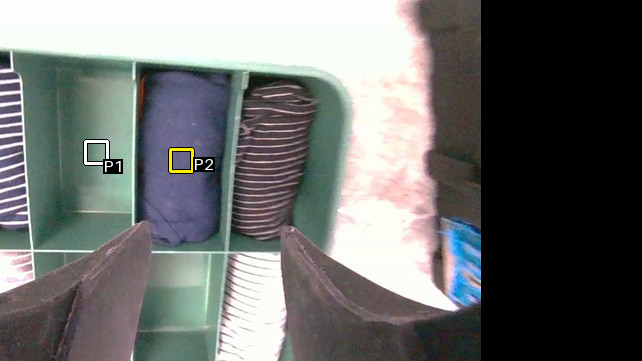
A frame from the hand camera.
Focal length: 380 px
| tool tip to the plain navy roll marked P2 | 0.093 metres |
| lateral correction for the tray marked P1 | 0.092 metres to the left |
